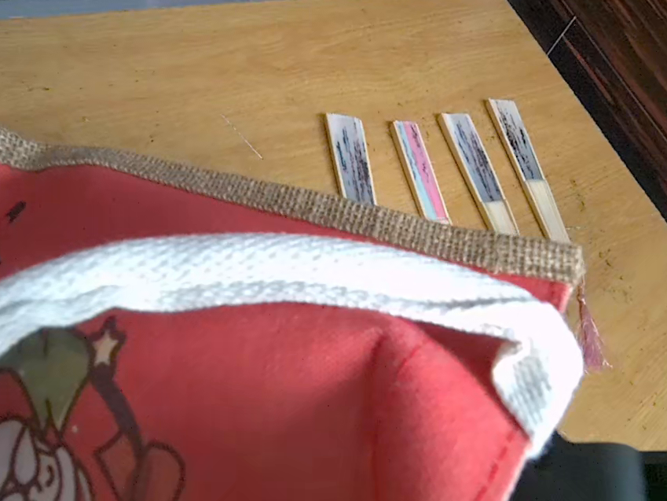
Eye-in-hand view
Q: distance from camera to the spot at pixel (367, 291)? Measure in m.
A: about 0.100 metres
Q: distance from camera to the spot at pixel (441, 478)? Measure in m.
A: about 0.084 metres
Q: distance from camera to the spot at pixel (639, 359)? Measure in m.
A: about 0.517 metres
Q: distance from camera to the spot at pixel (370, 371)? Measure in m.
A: about 0.097 metres
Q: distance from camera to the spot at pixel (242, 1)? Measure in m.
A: about 0.568 metres
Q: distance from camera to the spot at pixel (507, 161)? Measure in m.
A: about 0.587 metres
